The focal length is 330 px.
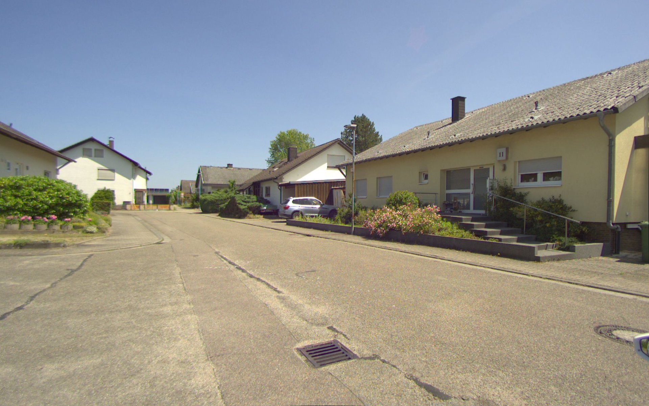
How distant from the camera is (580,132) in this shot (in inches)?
421

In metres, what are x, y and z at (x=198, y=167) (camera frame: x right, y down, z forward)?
(-21.64, -6.13, 56.22)

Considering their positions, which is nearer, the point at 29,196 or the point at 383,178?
the point at 29,196

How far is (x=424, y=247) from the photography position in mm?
10747

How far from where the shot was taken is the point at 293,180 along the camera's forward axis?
2618 centimetres

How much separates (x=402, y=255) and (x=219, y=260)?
15.5ft

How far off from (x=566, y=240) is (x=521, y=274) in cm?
390

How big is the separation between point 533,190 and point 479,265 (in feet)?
19.5

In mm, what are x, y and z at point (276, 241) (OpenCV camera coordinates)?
(-1762, 1190, 11537)

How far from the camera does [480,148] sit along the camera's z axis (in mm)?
14055

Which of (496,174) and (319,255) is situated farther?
(496,174)

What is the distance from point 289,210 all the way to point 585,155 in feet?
53.5

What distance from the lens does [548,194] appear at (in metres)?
11.6

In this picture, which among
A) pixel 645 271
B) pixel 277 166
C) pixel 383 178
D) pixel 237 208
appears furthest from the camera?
pixel 277 166

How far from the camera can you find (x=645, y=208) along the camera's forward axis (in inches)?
434

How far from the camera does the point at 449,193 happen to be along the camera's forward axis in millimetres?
16223

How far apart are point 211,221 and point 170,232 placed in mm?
5779

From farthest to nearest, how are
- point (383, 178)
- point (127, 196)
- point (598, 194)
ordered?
point (127, 196), point (383, 178), point (598, 194)

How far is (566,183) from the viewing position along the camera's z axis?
11.1 metres

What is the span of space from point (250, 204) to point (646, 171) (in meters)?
23.9

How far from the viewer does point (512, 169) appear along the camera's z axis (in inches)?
505

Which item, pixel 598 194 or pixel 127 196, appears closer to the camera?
pixel 598 194

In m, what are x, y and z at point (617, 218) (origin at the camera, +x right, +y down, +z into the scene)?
(8.62, 0.37, 9.87)
